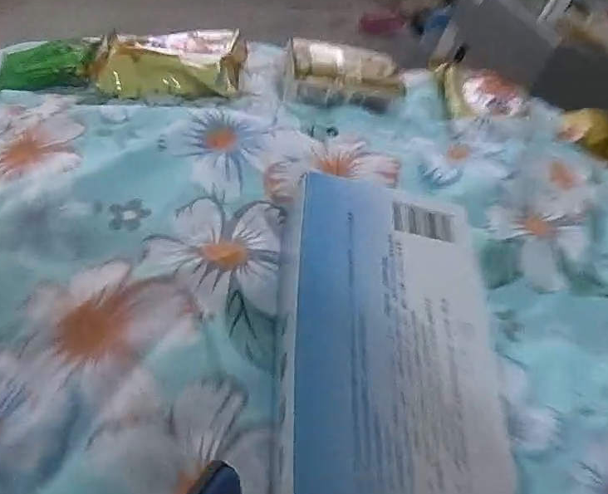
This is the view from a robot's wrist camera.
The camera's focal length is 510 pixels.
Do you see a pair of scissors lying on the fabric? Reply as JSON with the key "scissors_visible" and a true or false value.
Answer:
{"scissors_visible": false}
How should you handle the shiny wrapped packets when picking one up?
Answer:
Grip gently, avoid crushing it.
Ranking the point at column 283, row 242 and the flowered turquoise bed seen at column 36, row 325 by distance from the camera, which comes out farther?
Answer:
point at column 283, row 242
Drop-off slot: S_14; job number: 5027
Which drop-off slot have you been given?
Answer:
The drop-off slot is S_14.
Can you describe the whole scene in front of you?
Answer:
I see a light turquoise fabric surface printed with large flowers that have orange centres. A blue-and-white rectangular item with printed text and a barcode lies on it, and several shiny packets are lined up along the far edge. Beyond that, the background is blurry, with some grey and dark objects.
Let me know the depth of the blue-and-white cardboard box seen at column 394, row 358. In centimetres, please. Number only.
Answer:
14.9
